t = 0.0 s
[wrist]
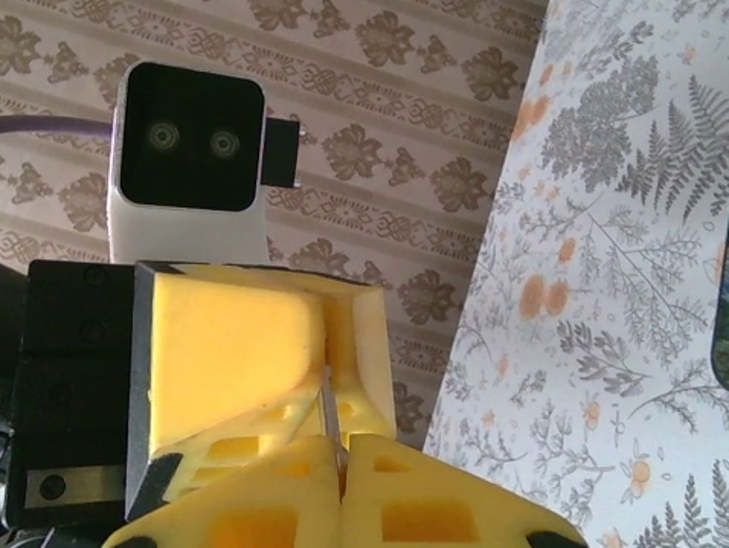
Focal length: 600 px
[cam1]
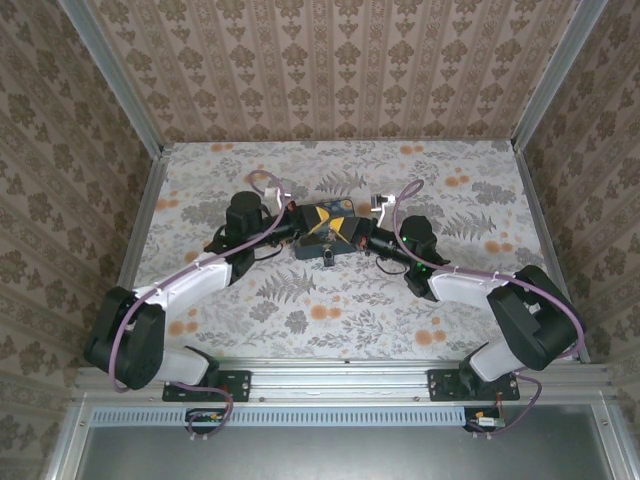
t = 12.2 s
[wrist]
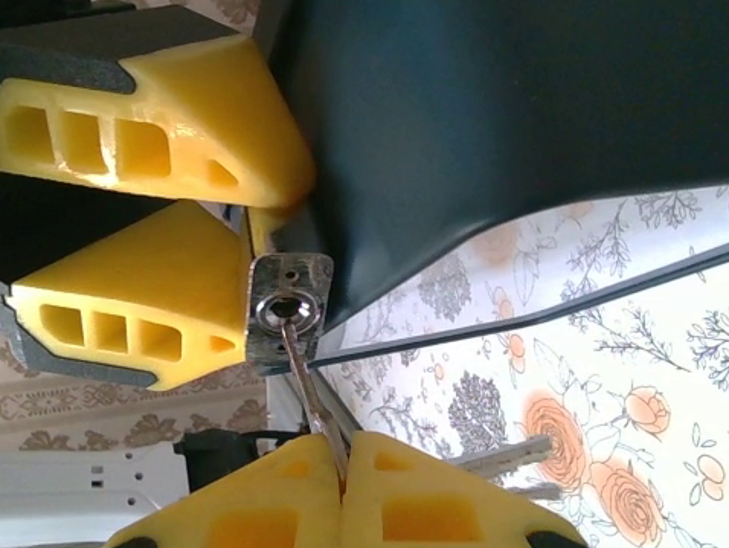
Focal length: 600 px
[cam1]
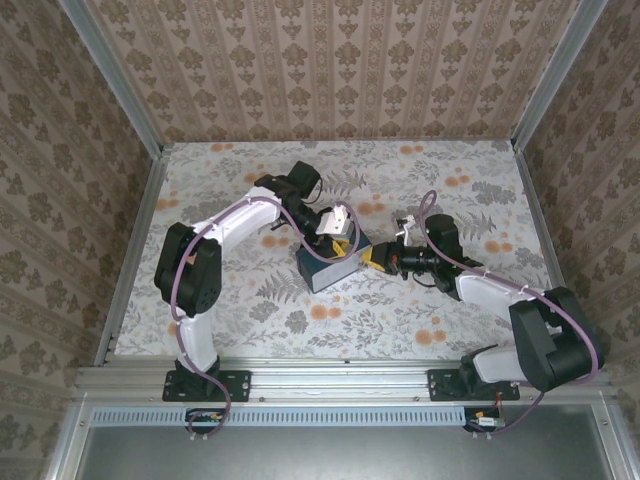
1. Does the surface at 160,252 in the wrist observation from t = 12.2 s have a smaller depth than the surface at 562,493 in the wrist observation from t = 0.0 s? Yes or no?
yes
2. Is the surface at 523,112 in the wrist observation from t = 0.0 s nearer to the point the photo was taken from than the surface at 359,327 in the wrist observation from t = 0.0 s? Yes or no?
no
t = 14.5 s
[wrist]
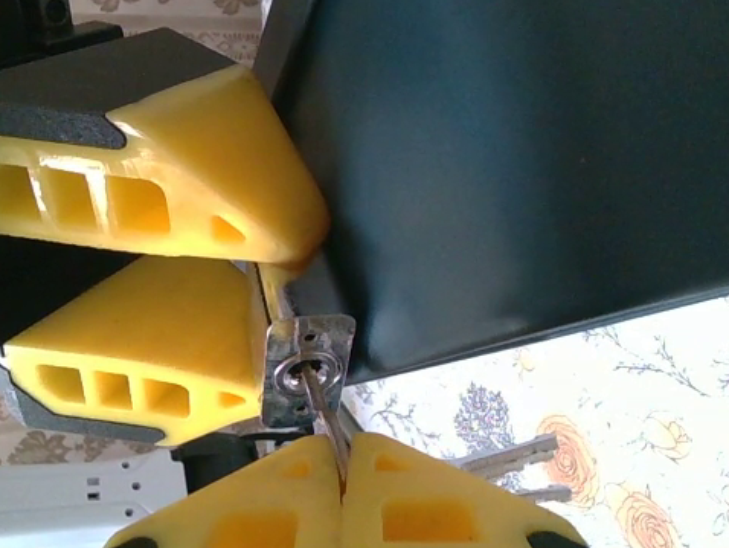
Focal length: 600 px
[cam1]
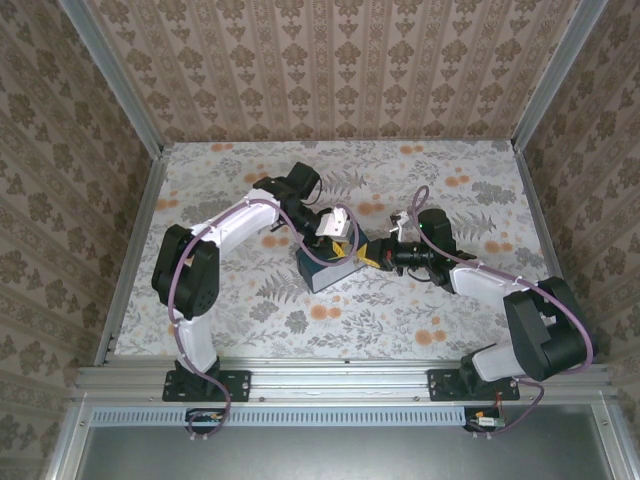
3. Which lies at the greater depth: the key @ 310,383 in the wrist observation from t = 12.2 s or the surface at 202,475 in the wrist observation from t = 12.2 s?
the surface at 202,475 in the wrist observation from t = 12.2 s
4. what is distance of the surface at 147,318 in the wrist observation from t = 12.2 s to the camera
128 mm
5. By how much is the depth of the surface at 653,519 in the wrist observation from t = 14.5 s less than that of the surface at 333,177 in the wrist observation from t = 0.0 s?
487 mm
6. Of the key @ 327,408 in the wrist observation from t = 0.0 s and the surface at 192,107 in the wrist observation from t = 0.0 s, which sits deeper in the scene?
the surface at 192,107 in the wrist observation from t = 0.0 s
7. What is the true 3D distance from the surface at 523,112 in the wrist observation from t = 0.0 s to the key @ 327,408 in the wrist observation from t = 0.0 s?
600 mm
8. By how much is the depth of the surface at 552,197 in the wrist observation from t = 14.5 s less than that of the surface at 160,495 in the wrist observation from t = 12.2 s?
371 mm
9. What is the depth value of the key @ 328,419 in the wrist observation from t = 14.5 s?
97 mm
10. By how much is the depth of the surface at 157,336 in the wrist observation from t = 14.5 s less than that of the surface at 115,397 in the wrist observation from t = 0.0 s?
32 mm
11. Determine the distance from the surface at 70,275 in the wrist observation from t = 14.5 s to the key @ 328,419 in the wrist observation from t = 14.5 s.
82 mm
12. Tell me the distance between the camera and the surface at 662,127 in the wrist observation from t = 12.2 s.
67 mm
